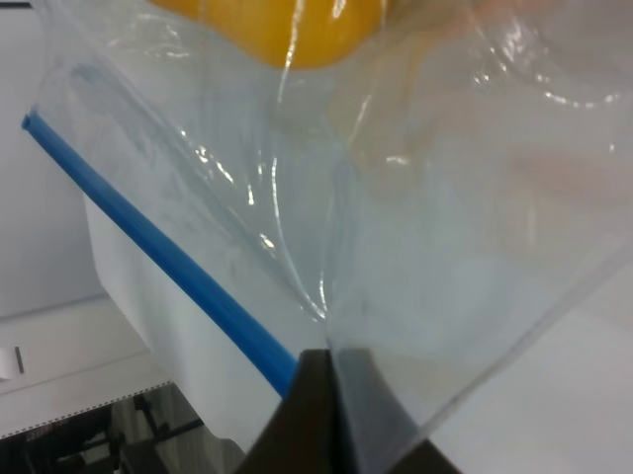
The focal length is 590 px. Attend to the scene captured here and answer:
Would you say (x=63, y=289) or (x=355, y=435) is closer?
(x=355, y=435)

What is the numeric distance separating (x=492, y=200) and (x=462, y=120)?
0.088 feet

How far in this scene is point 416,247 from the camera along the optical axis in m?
0.210

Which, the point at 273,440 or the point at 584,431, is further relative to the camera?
the point at 584,431

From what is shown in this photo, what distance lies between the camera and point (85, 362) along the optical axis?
1.208 m

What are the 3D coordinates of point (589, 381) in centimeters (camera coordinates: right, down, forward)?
(6.8, 3.5, 14.9)

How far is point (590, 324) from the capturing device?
145 millimetres

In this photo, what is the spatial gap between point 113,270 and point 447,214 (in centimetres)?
48.1

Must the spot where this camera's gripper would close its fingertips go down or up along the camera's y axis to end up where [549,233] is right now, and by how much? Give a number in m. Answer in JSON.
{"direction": "up", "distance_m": 0.033}

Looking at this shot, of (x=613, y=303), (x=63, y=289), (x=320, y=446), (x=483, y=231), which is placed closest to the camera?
(x=320, y=446)

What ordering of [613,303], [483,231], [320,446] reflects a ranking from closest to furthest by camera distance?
[320,446] → [613,303] → [483,231]

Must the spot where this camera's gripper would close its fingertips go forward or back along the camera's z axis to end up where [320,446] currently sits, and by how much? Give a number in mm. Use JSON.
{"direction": "back", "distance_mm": 37}

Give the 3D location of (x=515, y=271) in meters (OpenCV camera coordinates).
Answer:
(0.061, 0.009, 0.180)

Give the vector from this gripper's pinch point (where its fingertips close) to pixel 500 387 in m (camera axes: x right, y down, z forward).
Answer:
(0.049, 0.012, 0.055)

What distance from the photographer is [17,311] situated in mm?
918

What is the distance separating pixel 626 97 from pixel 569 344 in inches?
2.42

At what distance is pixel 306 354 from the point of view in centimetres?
11.4

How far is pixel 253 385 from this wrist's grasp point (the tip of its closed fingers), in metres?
0.241

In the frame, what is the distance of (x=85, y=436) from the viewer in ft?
8.986

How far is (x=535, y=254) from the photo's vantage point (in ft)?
0.569

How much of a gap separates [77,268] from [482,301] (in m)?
0.810

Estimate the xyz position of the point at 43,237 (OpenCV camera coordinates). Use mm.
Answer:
(-369, -5, 818)

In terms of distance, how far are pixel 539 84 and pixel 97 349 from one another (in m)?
1.167

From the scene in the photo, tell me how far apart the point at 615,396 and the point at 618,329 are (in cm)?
1.7

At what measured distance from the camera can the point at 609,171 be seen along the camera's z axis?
15.1cm

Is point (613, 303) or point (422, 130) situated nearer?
point (613, 303)

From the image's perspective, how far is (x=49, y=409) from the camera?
4.078 feet
